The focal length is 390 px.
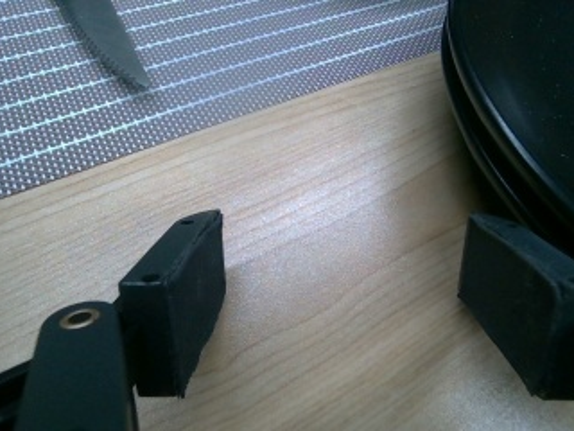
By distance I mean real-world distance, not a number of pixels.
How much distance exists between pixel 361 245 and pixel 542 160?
0.169ft

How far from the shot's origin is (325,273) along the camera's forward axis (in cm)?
11.0

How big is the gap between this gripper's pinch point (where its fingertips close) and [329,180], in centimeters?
2.4

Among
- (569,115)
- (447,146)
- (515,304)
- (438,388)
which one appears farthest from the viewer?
(447,146)

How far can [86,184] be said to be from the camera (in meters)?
0.12

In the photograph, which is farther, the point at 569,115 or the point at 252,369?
the point at 569,115

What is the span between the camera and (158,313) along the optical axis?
0.07 meters

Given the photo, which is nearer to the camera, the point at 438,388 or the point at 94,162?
the point at 438,388

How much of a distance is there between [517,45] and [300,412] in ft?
0.43

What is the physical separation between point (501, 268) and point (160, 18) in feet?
0.53

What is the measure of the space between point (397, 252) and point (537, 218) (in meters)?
0.04

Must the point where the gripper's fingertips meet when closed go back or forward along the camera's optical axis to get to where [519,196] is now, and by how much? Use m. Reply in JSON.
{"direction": "back", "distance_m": 0.029}

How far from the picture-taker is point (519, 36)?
130mm

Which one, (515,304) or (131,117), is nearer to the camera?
(515,304)

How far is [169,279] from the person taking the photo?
0.07m

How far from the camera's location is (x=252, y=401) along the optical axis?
0.09 m

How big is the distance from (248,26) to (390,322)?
0.13 metres

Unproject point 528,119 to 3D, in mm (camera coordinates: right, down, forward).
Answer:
(71, -28, 110)

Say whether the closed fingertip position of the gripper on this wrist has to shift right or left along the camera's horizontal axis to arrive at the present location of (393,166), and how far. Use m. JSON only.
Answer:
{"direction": "right", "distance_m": 0.021}

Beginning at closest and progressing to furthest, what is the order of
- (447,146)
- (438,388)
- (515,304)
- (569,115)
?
(515,304), (438,388), (569,115), (447,146)

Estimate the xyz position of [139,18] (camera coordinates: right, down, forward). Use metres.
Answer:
(-0.061, -0.082, 0.165)

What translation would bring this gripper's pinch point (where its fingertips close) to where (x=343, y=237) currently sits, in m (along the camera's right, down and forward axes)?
(0.002, -0.001, 0.003)

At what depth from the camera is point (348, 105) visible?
14.5 cm

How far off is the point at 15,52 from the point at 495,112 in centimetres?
16.7

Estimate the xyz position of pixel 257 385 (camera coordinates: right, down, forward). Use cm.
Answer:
(-0.7, 4.1, 9.4)

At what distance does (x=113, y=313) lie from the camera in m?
0.07

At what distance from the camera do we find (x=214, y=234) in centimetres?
8.5
